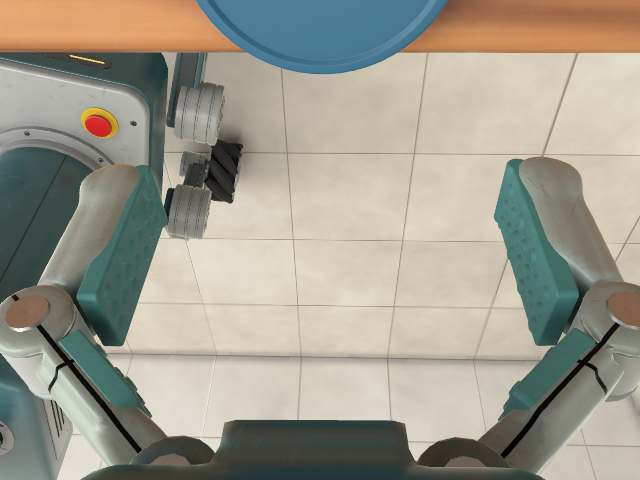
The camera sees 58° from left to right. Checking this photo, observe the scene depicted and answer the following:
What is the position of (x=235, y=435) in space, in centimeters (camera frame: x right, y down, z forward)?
(-1.0, 2.2, 6.6)

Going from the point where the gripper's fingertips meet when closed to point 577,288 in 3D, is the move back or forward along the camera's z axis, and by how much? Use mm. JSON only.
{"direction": "back", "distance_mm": 30}

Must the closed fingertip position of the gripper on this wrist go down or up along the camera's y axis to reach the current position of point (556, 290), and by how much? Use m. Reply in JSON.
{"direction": "down", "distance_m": 0.019}

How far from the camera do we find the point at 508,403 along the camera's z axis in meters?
0.08

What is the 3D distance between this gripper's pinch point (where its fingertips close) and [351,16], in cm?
16.2

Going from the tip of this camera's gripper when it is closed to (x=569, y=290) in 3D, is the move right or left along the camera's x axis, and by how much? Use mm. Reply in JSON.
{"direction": "right", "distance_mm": 37}

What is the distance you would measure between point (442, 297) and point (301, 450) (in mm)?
1733

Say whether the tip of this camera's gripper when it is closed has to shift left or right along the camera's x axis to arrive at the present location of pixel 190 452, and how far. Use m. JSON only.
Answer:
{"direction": "left", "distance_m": 0.018}

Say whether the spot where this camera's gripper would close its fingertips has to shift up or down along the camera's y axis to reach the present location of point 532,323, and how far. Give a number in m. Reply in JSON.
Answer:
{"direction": "down", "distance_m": 0.025}

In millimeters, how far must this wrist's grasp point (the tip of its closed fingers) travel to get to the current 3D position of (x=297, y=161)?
1273

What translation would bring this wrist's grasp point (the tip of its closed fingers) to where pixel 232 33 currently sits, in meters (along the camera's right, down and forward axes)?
(-0.041, -0.083, 0.141)

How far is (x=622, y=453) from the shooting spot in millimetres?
1766

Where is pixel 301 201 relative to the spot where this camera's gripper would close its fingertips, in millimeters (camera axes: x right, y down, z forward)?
(-49, -88, 1355)

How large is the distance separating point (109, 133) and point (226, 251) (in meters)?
0.88

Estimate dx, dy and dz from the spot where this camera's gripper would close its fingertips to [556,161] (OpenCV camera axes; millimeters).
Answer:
(44, -4, -9)

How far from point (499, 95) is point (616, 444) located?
1221mm

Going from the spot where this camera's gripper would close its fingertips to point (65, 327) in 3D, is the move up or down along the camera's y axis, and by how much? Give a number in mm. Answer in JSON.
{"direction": "down", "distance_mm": 25}

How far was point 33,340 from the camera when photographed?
86 millimetres

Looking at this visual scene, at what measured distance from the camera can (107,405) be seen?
79mm

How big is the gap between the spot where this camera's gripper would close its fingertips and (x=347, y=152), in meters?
1.25
